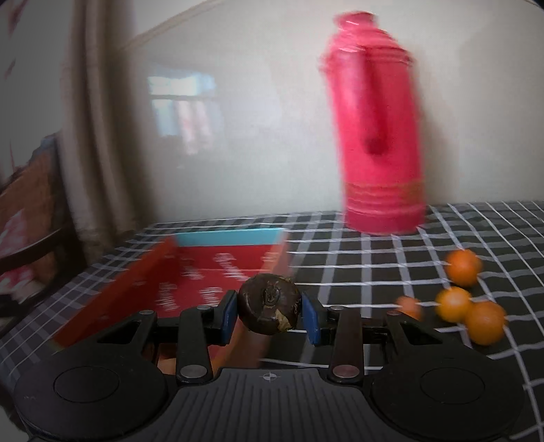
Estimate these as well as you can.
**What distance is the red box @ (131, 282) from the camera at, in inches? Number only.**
10.4

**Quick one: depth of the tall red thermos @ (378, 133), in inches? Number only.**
12.2

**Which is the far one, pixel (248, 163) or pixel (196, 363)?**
pixel (248, 163)

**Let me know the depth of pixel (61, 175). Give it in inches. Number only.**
23.9

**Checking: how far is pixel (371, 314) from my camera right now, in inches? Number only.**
8.6

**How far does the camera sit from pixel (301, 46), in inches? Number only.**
17.2

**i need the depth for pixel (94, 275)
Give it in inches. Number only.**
15.4

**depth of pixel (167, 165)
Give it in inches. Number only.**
24.4

